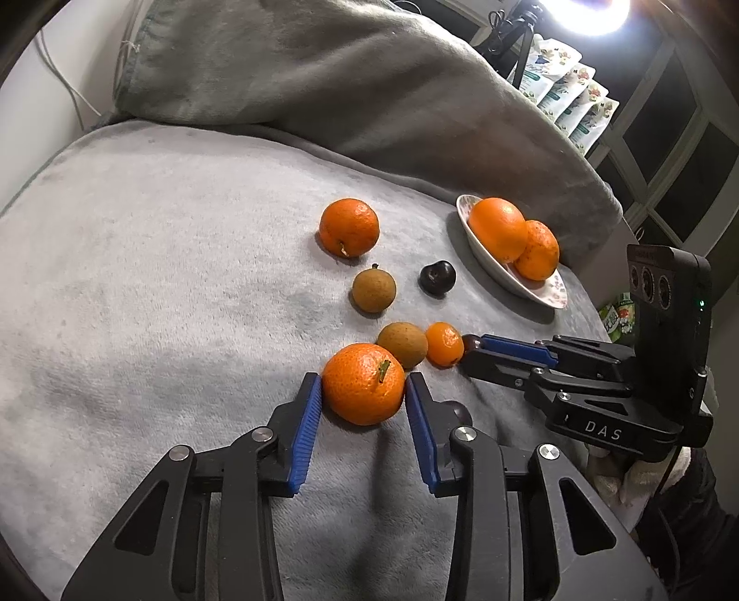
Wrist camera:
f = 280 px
- Pick the farther one: the grey blanket seen at x=138, y=277 or the folded grey cloth seen at x=323, y=69. Answer in a sentence.
- Depth comparison of the grey blanket seen at x=138, y=277 and the folded grey cloth seen at x=323, y=69: the farther is the folded grey cloth.
- Pick the farther one: the tangerine seen at x=363, y=384 or the surface at x=401, y=213. Answer in a sentence.
- Depth comparison of the tangerine seen at x=363, y=384 and the surface at x=401, y=213: the farther is the surface at x=401, y=213.
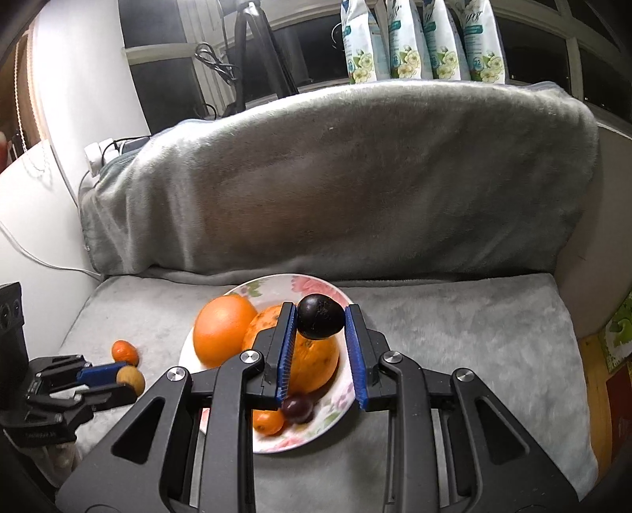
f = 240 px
- Pick the farther one: the dark plum seen at x=319, y=317 or the plate seen at x=273, y=290. Answer in a sentence.
- Depth comparison of the dark plum seen at x=319, y=317 and the plate seen at x=273, y=290: the farther is the plate.
- Pick the farther one: the surface at x=221, y=267 or the surface at x=289, y=234. Answer in a sentence.
- Depth comparison of the surface at x=221, y=267 and the surface at x=289, y=234: the farther is the surface at x=221, y=267.
